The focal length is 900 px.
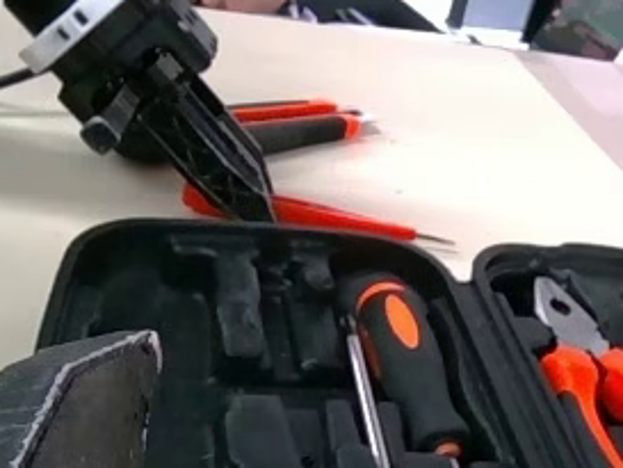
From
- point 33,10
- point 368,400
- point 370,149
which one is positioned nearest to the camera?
point 368,400

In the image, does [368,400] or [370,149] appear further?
[370,149]

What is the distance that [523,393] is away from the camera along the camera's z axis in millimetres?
283

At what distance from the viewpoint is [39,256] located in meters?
0.35

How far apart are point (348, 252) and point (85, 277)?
97mm

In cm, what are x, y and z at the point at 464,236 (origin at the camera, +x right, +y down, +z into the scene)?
(7.1, 0.1, 41.6)

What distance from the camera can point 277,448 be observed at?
25.1 centimetres

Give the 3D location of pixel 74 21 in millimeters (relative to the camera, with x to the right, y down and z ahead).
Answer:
(-84, -75, 339)

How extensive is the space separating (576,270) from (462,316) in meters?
0.07

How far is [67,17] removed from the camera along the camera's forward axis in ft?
1.11

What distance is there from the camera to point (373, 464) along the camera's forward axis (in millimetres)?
251

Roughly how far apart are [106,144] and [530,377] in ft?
0.64

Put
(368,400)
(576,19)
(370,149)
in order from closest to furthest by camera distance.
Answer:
(368,400) → (370,149) → (576,19)

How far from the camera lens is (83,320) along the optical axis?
29.1cm

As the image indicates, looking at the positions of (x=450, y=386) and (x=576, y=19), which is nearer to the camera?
(x=450, y=386)

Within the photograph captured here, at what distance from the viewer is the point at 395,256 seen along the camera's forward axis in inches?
13.62

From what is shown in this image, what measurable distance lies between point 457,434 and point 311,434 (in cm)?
4.5

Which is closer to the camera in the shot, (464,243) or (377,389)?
(377,389)

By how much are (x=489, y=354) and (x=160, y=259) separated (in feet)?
0.40

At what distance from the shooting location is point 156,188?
1.341ft

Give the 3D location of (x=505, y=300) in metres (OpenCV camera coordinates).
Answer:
(0.071, 0.024, 0.326)

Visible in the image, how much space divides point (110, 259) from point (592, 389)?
171 millimetres

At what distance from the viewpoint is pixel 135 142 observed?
409 mm
